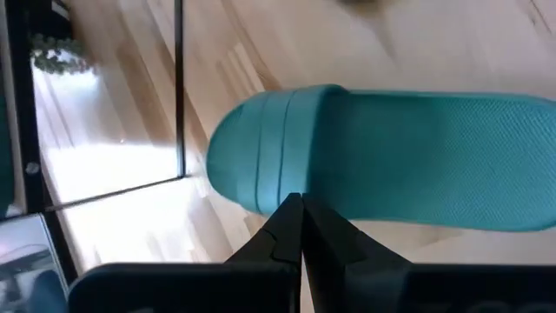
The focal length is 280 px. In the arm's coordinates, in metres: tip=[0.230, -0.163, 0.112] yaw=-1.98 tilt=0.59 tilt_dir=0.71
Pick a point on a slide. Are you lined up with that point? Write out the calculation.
Slide: at (392, 156)
Spot straight below the gripper: (358, 180)
Error right in the picture ≈ 0.018 m
Error up in the picture ≈ 0.014 m
Picture right, in the arm's axes = (cos(yaw), sin(yaw)) = (cos(-1.98), sin(-1.98)) = (-0.398, -0.917)
Picture up, in the arm's axes = (-sin(yaw), cos(yaw)) = (0.917, -0.398)
Move = error right × picture right + error up × picture up = 0.018 × (-0.398, -0.917) + 0.014 × (0.917, -0.398) = (0.006, -0.022) m
Goal = tip + move = (0.230, -0.163) + (0.006, -0.022) = (0.236, -0.185) m
Length of the move = √(0.006² + (-0.022)²) = 0.023 m
Lined up (within 0.02 m)? 0.023 ≥ 0.02, so no
